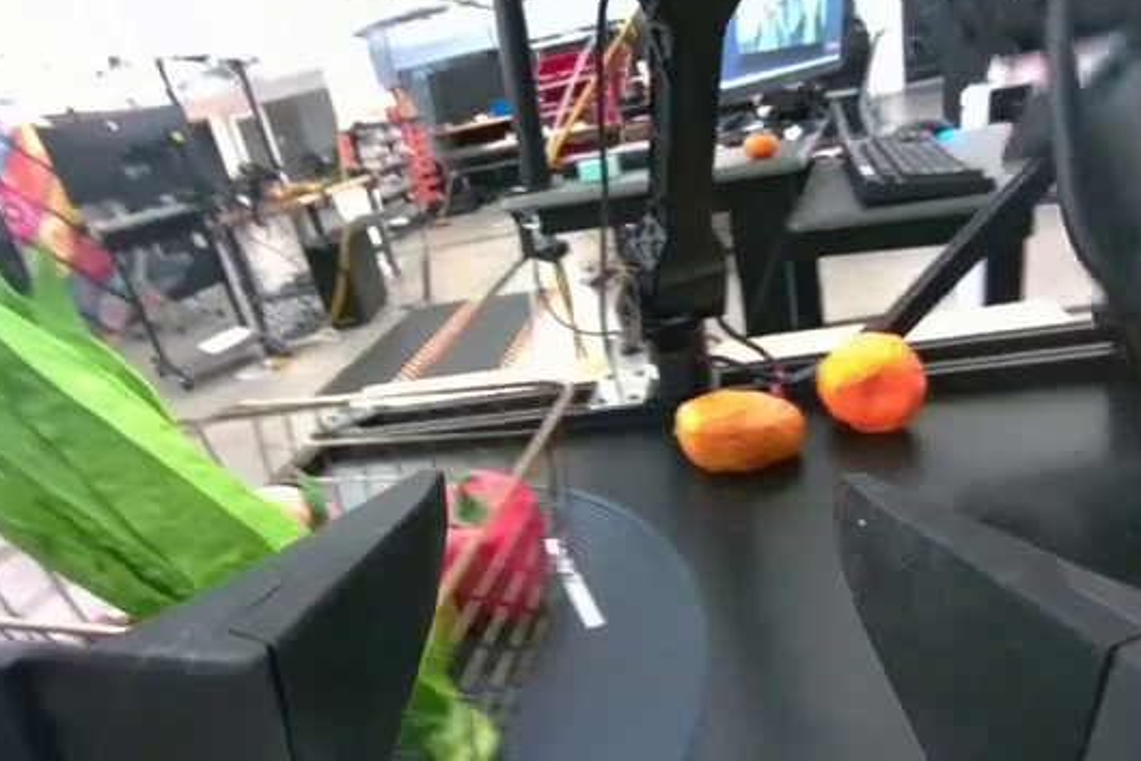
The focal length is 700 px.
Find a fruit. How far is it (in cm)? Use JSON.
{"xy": [872, 382], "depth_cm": 50.2}
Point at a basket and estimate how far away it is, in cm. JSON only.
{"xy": [361, 438], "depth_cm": 68.1}
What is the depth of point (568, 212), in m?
1.05
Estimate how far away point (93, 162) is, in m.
3.47
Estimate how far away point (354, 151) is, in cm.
460.8
